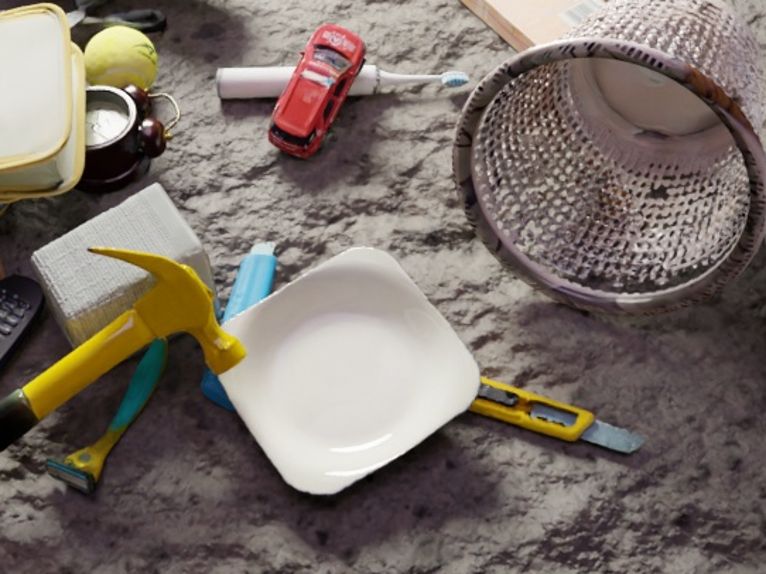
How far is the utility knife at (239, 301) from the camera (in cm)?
100.2
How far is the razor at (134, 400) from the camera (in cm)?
95.2
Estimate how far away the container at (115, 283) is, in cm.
98.8
